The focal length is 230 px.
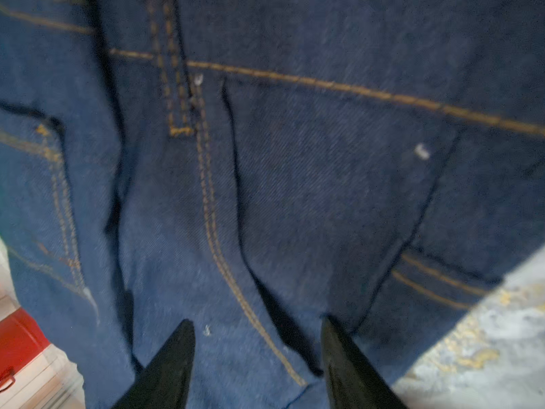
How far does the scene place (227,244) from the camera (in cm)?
9.7

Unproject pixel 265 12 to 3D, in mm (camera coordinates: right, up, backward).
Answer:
(-2, 49, -61)

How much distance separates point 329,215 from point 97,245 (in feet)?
0.406

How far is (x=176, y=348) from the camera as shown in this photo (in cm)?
7.4

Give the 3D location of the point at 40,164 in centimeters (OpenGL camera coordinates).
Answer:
(-10.9, 1.8, -9.9)

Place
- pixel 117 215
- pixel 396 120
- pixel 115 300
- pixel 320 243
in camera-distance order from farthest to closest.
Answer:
pixel 115 300, pixel 117 215, pixel 320 243, pixel 396 120

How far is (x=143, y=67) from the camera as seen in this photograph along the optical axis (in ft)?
0.254

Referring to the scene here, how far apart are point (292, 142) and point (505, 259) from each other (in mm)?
63

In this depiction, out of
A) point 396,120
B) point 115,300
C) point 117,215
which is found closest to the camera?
point 396,120

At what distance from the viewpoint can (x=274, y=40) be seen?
64mm

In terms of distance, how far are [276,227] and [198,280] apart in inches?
1.99

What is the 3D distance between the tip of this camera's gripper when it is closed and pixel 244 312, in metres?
0.017

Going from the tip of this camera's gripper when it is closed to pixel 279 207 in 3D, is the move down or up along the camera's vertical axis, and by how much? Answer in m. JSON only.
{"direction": "up", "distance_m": 0.048}

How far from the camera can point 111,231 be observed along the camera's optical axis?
0.387 ft

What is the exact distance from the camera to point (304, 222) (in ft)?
0.278

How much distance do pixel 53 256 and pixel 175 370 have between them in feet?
0.424

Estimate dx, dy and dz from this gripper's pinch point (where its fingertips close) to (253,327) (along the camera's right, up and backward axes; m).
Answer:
(-0.001, -0.007, -0.017)

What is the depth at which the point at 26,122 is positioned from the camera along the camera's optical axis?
9.0 cm

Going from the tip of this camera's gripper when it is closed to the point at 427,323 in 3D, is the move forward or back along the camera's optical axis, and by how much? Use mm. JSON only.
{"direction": "back", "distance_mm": 17}

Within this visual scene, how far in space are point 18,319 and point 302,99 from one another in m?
0.618

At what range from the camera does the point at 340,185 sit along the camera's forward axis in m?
0.076

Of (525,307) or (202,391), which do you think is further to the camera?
(202,391)

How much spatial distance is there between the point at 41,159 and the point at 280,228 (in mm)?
113

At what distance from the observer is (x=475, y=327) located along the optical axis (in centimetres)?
8.5

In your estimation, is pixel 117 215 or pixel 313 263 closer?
pixel 313 263

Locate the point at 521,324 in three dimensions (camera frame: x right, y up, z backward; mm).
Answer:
(78, -35, -79)
